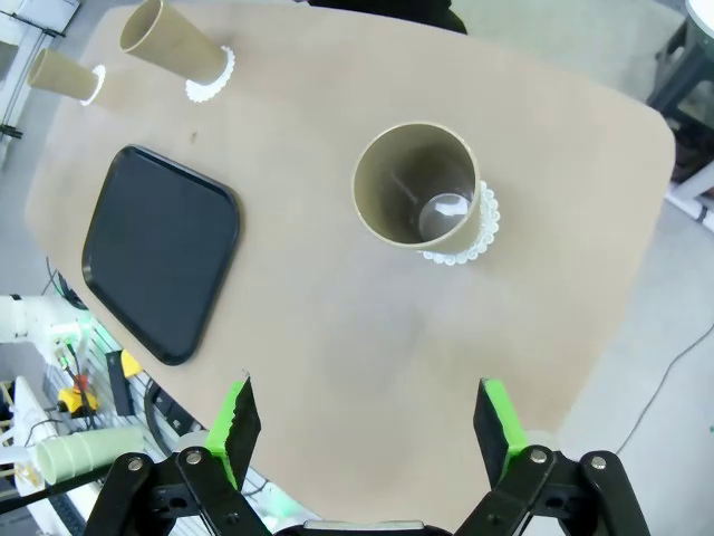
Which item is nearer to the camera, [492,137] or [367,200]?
[367,200]

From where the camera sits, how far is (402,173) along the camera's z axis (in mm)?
326

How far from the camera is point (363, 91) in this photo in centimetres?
44.4

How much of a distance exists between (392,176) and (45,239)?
83.4 cm

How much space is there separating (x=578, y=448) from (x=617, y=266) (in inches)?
39.72

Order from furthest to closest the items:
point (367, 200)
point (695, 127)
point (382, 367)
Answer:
1. point (695, 127)
2. point (382, 367)
3. point (367, 200)

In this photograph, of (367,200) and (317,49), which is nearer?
(367,200)

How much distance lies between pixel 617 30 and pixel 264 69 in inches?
53.52

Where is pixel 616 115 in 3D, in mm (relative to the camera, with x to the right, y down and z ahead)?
(270, -170, 342)

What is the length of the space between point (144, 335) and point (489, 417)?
0.568 m

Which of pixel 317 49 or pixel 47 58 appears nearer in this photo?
pixel 317 49

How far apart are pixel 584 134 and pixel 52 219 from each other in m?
0.969

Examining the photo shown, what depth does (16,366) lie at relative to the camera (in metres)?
2.492

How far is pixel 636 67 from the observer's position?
1047 millimetres

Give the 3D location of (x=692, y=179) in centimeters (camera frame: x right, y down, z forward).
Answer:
(89.2, -26.5, 80.0)

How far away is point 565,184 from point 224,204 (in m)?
0.407

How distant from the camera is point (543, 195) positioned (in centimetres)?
37.0

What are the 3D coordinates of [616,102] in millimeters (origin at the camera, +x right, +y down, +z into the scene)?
(273, -187, 341)

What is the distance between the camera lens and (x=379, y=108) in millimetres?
435

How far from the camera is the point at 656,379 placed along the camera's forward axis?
98.7 centimetres

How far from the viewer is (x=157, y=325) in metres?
0.547

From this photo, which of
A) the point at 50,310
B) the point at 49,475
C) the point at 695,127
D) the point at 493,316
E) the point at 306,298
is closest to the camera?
the point at 493,316

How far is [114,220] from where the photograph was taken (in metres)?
0.601
